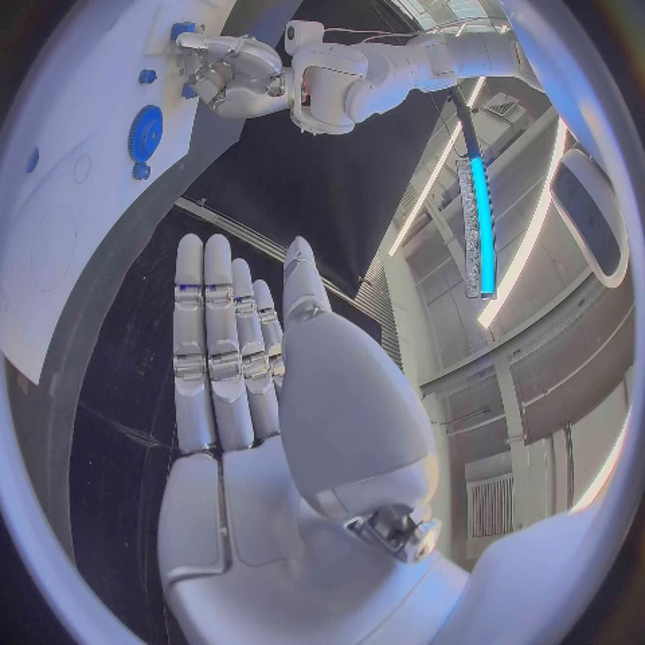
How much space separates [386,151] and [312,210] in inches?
24.75

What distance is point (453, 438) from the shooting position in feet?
5.581

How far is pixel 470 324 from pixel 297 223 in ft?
8.113

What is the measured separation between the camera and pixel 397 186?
44.82 inches

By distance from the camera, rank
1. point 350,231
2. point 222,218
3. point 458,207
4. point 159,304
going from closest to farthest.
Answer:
point 159,304 < point 222,218 < point 350,231 < point 458,207

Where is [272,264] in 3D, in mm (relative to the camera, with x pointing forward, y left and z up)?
(918, 235, 243)

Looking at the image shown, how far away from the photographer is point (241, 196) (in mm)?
894

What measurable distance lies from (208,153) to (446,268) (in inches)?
124.84

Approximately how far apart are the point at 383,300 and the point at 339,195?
3.066 feet

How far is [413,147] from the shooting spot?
99.8cm

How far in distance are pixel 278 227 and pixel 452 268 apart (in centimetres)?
272.7

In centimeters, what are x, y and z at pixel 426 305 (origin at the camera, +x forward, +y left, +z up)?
(262.4, -176.6, 21.1)

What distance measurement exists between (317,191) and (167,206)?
928 millimetres

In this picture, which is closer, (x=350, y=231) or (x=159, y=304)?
(x=159, y=304)

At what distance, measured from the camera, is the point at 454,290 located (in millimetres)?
2314

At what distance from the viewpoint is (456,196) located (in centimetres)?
231.5

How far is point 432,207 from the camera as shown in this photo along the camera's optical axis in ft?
7.503

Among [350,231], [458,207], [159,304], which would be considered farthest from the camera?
[458,207]

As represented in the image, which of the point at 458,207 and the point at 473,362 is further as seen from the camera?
the point at 458,207

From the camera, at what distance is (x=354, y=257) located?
133.7 centimetres

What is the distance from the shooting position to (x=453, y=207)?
2.325 m

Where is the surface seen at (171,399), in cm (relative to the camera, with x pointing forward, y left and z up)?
(57.6, 59.4, -25.4)
